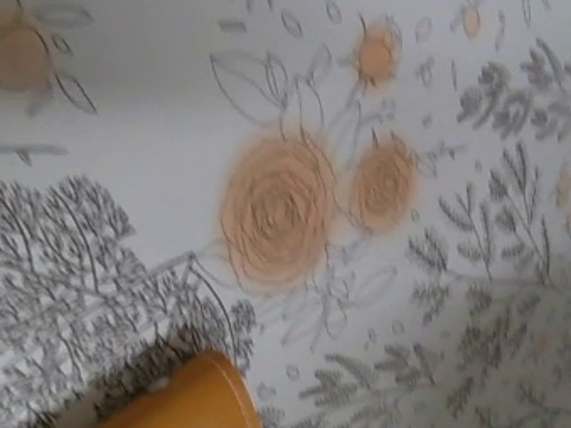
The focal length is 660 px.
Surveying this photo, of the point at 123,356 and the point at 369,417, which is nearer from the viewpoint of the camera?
the point at 123,356

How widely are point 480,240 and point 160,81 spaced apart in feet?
0.482

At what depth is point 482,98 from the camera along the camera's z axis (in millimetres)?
231

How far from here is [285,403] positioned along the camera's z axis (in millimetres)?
185

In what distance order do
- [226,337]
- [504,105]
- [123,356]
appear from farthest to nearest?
1. [504,105]
2. [226,337]
3. [123,356]

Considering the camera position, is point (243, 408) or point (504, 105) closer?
point (243, 408)

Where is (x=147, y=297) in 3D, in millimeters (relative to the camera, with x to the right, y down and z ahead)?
(-32, 19, 148)

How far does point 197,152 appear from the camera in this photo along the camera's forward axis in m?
0.152

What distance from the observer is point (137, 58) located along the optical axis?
13.8 cm

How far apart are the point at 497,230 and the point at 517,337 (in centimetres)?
5.4

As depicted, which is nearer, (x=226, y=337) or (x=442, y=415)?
(x=226, y=337)

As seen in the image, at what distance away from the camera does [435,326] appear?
0.234 m

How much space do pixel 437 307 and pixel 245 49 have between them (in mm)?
121

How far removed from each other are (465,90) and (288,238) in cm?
8.9

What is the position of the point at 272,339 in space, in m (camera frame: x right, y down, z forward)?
(-0.004, 0.034, 0.178)

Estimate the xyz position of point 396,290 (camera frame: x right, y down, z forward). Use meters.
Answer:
(0.035, 0.025, 0.214)

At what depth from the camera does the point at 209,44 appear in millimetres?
150

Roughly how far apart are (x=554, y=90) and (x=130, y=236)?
0.633ft

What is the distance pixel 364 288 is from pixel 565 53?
13.6 centimetres

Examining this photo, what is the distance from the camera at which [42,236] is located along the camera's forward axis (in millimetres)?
128

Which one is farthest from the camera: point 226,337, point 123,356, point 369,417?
point 369,417

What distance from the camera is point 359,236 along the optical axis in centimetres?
19.7

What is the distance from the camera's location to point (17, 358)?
12.8 cm
